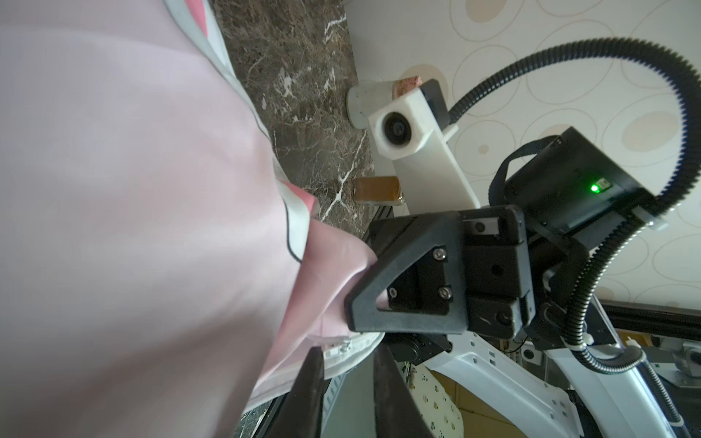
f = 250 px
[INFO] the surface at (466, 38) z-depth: 41 centimetres
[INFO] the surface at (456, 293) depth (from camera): 14 centimetres
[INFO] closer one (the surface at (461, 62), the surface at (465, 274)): the surface at (465, 274)
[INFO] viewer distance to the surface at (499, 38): 40 centimetres
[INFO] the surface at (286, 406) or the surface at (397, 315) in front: the surface at (286, 406)
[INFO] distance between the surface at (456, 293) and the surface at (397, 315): 5 centimetres
